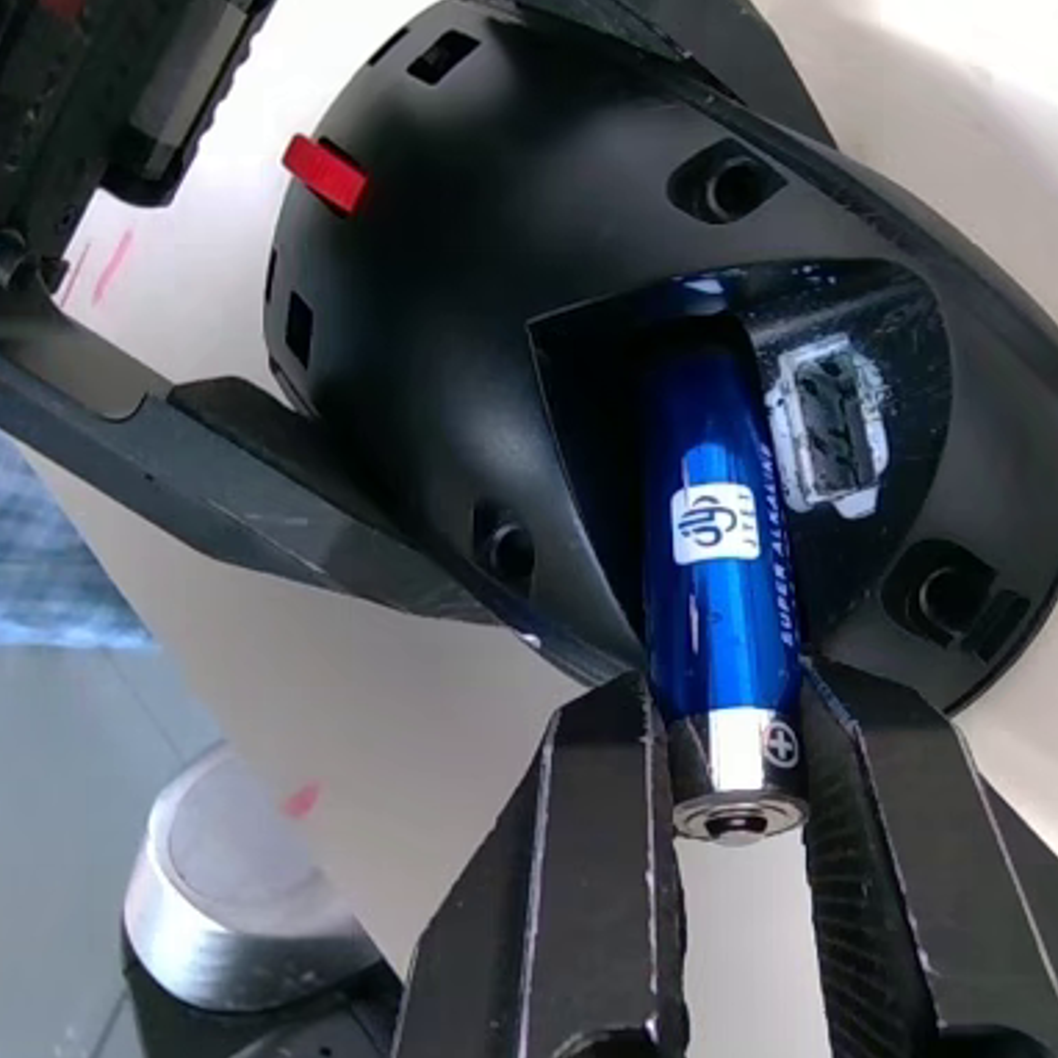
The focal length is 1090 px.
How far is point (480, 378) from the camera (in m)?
0.114
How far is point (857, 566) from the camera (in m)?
0.106
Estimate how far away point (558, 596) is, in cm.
11.2
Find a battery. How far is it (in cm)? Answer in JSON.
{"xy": [718, 594], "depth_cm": 10.1}
